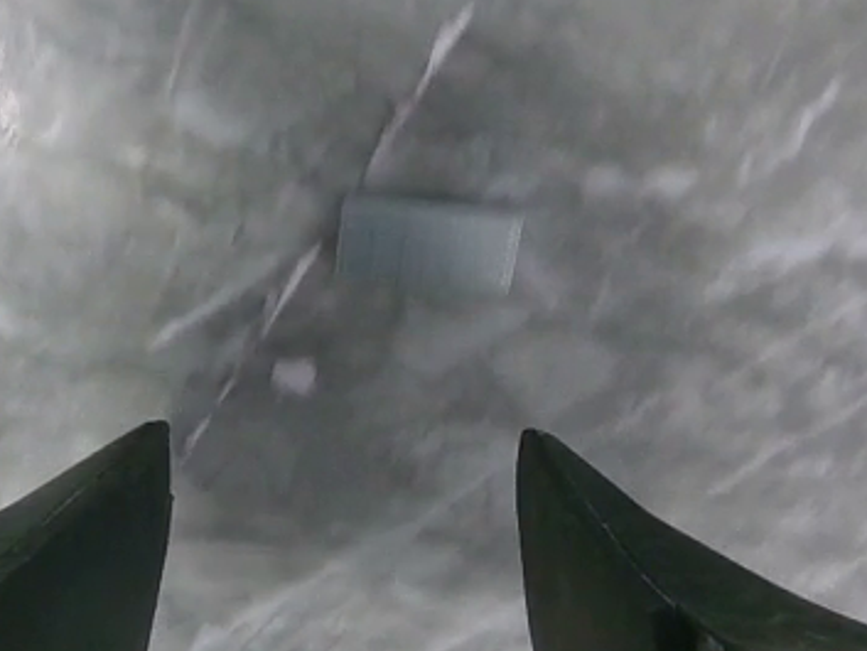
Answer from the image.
**Question:** left/right distance from the fingertips to the staples @ (426, 244)
[centimeters] Answer in JSON. Count right as positive.
**Answer:** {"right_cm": 1.3}

**Question:** Given the gripper's current pointing direction, how far ahead of the fingertips is the staples @ (426, 244)? [centimeters] Answer in JSON.
**Answer:** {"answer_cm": 2.3}

